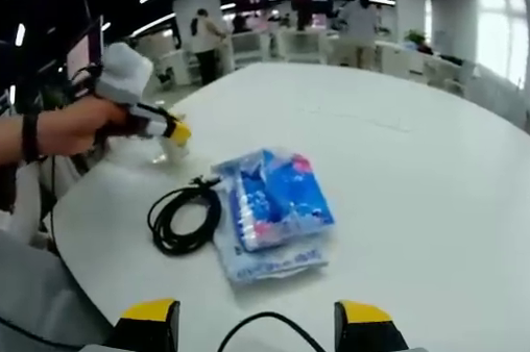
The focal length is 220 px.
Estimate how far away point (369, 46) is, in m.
1.982
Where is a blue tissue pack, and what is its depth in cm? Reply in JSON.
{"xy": [279, 206], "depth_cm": 24.3}
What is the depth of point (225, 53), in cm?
269.2
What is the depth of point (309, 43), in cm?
221.8
